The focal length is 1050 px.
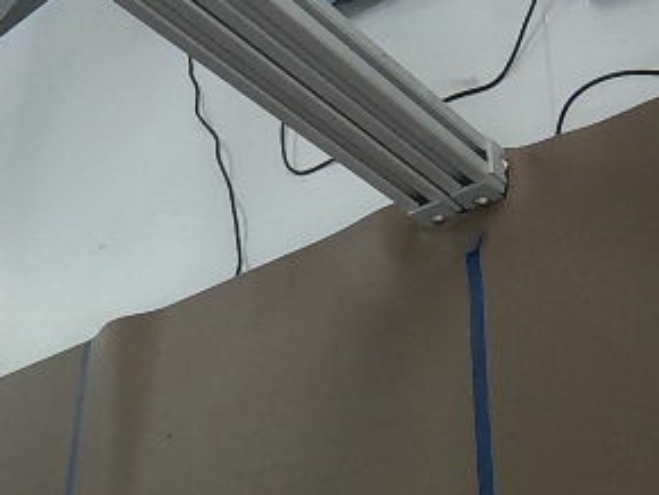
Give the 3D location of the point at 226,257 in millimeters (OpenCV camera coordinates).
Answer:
(-99, 10, 1001)

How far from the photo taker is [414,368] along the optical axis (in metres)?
0.644

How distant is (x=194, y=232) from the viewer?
41.48 inches

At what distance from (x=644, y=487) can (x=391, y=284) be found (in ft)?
0.742

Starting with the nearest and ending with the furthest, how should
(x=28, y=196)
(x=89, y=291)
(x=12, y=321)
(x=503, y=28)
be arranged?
1. (x=503, y=28)
2. (x=89, y=291)
3. (x=12, y=321)
4. (x=28, y=196)

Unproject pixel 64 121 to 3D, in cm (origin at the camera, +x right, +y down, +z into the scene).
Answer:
(-33.6, -15.9, 133.9)

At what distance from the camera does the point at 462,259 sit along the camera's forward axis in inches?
25.74

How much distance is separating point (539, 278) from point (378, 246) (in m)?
0.133

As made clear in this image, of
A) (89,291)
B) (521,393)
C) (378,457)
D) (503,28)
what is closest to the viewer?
(521,393)

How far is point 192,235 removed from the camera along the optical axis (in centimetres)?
105.5

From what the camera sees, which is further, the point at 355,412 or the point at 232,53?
the point at 355,412

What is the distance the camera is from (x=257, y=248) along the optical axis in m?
0.974

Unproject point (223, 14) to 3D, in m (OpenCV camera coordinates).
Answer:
(-0.052, -0.114, 0.522)

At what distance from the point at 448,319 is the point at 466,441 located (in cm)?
8.2

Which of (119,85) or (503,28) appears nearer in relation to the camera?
(503,28)

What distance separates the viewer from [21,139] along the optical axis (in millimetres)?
1406

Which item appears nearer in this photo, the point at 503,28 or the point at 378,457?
the point at 378,457

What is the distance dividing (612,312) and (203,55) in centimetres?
25.6

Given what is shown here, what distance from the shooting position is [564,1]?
837 millimetres

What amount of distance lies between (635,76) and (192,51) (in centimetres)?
35.4

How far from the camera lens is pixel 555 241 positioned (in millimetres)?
614

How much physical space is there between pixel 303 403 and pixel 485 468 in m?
0.157

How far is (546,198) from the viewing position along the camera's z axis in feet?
2.068
